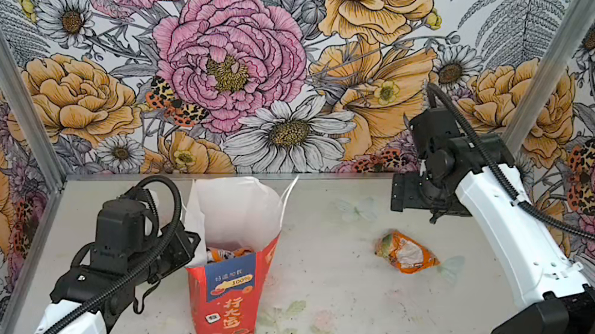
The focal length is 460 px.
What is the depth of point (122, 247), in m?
0.59
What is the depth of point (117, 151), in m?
1.22
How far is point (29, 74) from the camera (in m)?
1.04
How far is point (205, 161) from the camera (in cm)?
124.4
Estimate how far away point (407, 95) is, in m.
1.09
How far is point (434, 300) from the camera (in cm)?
102.3
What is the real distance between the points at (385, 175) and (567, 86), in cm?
46.3
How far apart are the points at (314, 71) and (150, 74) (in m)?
0.37
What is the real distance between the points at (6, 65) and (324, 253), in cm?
82.1
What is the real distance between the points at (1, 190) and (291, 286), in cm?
68.6
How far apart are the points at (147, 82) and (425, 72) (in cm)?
63.9
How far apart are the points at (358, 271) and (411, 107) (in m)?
0.42
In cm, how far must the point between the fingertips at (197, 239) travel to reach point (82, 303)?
29.1
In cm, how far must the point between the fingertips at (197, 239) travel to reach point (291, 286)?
31.5
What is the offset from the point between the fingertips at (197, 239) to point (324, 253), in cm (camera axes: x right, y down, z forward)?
26.5, 4.5, 29.2
